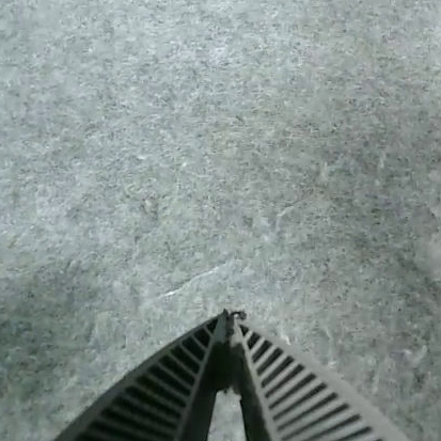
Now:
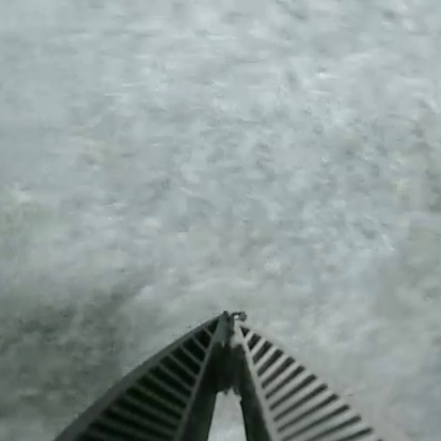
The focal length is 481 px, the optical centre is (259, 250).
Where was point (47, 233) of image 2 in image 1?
out of view
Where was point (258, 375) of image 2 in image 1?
on the gripper
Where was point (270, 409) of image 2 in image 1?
on the gripper
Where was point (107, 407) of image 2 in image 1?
on the gripper
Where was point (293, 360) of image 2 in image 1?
on the gripper
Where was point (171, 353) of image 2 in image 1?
on the gripper
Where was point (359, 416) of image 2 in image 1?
on the gripper
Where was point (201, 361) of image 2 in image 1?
on the gripper
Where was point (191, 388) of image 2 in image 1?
on the gripper
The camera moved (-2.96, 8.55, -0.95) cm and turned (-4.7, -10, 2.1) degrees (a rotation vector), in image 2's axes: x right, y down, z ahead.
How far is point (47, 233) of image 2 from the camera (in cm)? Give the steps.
In image 1: out of view, so can't triangulate
Depth by eye ≈ 19.7 cm
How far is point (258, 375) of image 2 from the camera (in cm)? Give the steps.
In image 1: it moves with the camera, so can't triangulate
Depth by eye ≈ 10.3 cm
